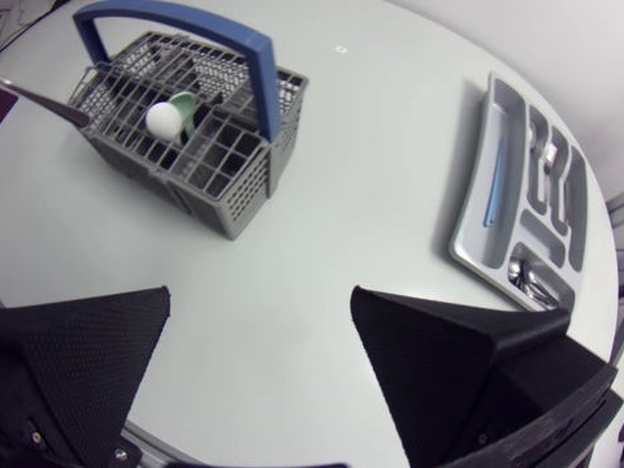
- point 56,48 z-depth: 37.5 centimeters
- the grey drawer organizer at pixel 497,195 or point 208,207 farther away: The grey drawer organizer at pixel 497,195
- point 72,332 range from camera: 4.4 centimeters
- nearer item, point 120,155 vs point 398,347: Point 398,347
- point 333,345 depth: 29.9 centimeters
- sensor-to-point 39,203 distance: 28.7 centimeters
